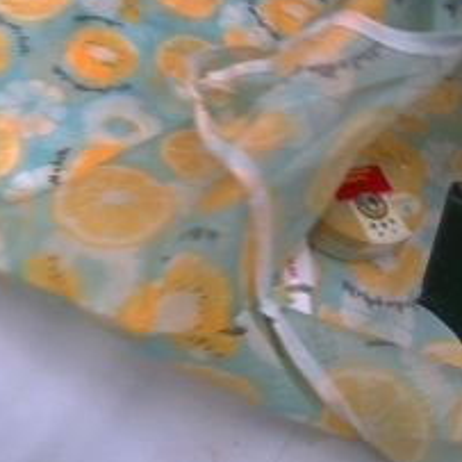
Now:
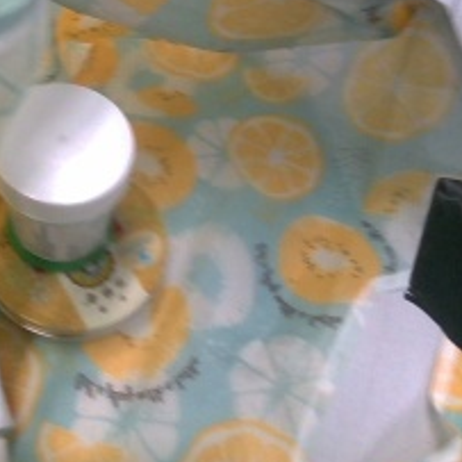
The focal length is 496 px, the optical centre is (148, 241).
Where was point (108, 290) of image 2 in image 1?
[384, 223]
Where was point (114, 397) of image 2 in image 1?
[369, 301]
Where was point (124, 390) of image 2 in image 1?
[375, 298]
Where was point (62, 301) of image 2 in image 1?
[355, 222]
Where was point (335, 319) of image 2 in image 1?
out of view
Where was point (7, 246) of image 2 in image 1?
hidden
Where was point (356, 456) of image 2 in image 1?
out of view
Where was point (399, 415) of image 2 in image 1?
out of view
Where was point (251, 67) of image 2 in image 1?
out of view
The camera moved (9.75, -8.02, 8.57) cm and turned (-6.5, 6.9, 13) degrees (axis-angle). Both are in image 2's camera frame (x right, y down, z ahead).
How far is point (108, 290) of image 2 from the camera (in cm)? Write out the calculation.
Same point in image 1: (384, 223)
Lens distortion: small
With the camera's turn undone = (384, 223) rotated by (6.5, -6.9, -13) degrees = (302, 124)
Parallax in x = 302 − 108 = 194 px
Pixels from centre = 302 − 148 = 154 px
Depth = (focal length × move right − pixels from centre × move ahead) ÷ parallax = (496 × 9.75 − 154 × 8.57) ÷ 194 = (4836 − 1319.78) ÷ 194 = 3516.22 ÷ 194 = 18.1 cm
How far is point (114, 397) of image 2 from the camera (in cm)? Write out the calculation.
Same point in image 1: (369, 301)
Lens distortion: small
With the camera's turn undone = (369, 301) rotated by (6.5, -6.9, -13) degrees = (302, 201)
Parallax in y = 201 − 397 = -196 px
Pixels from centre = 201 − 241 = -40 px
Depth = (focal length × move down − pixels from centre × move ahead) ÷ parallax = (496 × (-8.02) − (-40) × 8.57) ÷ (-196) = (-3977.92 − (-342.8)) ÷ (-196) = -3635.12 ÷ (-196) = 18.5 cm
